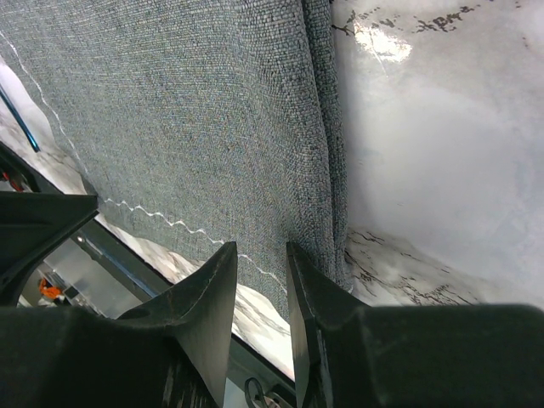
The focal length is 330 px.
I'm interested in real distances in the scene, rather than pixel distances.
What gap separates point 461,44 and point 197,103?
10.5cm

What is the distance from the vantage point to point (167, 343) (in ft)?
0.176

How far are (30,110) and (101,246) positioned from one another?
0.617 ft

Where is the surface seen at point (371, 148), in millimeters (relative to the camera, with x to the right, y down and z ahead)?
(33, -20, 115)

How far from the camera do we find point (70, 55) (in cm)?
19.0

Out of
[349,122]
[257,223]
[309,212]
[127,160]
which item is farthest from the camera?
[127,160]

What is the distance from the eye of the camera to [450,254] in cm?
12.1

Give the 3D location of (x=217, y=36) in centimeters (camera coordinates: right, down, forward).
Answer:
(-2.1, -6.2, 12.1)

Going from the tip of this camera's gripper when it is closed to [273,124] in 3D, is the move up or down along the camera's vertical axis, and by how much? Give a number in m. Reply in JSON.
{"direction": "up", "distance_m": 0.049}

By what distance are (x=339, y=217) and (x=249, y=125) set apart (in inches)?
2.06

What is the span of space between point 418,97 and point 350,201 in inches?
1.97

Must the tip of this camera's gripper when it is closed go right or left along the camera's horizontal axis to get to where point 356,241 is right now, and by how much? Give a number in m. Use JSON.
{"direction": "right", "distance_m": 0.042}

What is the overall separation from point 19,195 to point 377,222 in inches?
10.04

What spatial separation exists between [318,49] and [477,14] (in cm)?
4.0

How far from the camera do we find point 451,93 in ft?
0.298

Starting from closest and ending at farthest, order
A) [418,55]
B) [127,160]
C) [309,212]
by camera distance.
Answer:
[418,55] < [309,212] < [127,160]

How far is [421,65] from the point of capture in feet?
0.300

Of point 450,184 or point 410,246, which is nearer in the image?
point 450,184

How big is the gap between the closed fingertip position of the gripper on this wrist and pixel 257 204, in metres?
0.025

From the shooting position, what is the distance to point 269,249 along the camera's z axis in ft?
0.575

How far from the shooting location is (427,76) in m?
0.092

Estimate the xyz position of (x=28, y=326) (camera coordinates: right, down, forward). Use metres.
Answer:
(-0.025, 0.012, 0.033)

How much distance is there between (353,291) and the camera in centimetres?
16.9

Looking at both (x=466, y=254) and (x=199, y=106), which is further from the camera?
(x=199, y=106)

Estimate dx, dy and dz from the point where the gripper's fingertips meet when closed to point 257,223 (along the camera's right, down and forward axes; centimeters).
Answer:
(-0.2, -1.0, 2.4)

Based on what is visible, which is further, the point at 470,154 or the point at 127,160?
the point at 127,160

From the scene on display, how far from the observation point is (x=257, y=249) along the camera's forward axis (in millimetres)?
183
